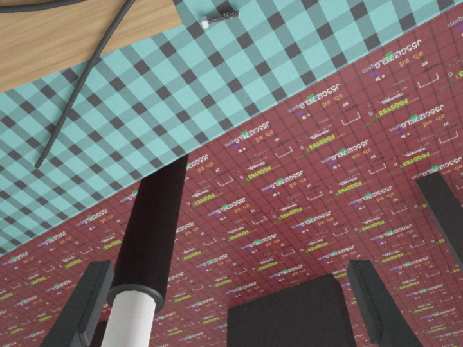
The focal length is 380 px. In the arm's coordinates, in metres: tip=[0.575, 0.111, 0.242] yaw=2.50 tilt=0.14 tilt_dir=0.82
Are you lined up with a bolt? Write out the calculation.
Bolt: at (218, 18)
Spot straight below the gripper: (234, 28)
Gap right in the image ≈ -0.014 m
Gap up in the image ≈ 0.011 m
Image right, in the arm's axes = (cos(yaw), sin(yaw)) = (cos(2.50), sin(2.50)) = (-0.801, 0.598)
Image up, in the arm's axes = (-sin(yaw), cos(yaw)) = (-0.598, -0.801)
Move = gap right * image right + gap up * image up = -0.014 * (-0.801, 0.598) + 0.011 * (-0.598, -0.801) = (0.005, -0.017) m
New position = tip + move = (0.575, 0.111) + (0.005, -0.017) = (0.580, 0.094) m
Length of the move = sqrt(0.005^2 + (-0.017)^2) = 0.018 m
Lined up (within 0.02 m)? 0.018 < 0.02, so yes
